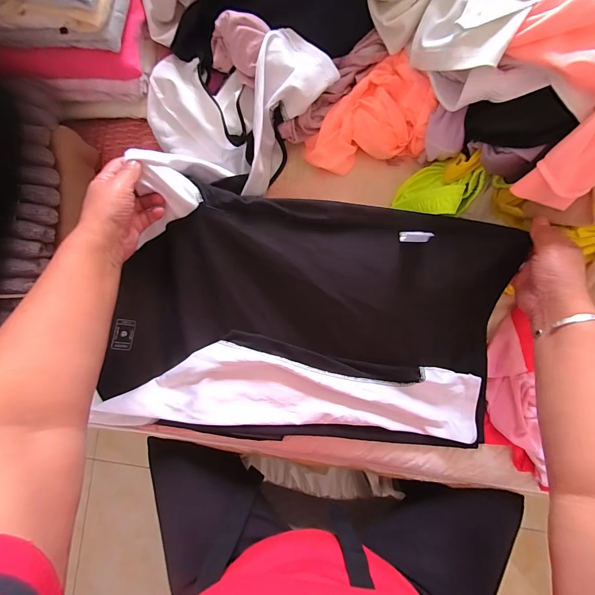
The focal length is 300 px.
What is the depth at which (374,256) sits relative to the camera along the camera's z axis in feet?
1.390

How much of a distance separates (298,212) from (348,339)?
0.201 meters

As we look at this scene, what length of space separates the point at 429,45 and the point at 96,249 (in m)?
0.424

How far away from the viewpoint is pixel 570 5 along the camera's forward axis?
0.924ft

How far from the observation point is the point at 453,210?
415mm

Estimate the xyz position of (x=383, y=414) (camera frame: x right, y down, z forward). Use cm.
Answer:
(12.6, 17.3, 44.7)

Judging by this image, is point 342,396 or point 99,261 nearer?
point 99,261

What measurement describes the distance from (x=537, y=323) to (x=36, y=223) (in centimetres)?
63.8

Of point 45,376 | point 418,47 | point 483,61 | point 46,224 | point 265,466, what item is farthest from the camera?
point 265,466

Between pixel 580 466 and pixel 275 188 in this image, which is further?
pixel 275 188

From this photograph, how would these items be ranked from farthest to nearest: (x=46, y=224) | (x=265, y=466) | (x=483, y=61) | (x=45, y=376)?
1. (x=265, y=466)
2. (x=46, y=224)
3. (x=483, y=61)
4. (x=45, y=376)

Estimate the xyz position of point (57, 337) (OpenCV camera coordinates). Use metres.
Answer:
(-0.202, 0.034, 0.251)

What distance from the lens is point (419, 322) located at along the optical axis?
0.443m

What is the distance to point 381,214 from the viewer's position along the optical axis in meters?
0.409

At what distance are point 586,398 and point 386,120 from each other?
39.6 cm

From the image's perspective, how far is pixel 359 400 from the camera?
1.463 ft

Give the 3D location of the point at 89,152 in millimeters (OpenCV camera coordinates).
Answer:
(-305, -212, 443)

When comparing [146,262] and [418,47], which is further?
[146,262]

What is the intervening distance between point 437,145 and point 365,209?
0.126 meters

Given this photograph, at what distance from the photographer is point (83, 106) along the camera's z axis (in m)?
0.441

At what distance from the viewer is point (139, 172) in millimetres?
373

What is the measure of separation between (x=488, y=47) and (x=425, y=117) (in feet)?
0.298

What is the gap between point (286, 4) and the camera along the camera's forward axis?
418mm
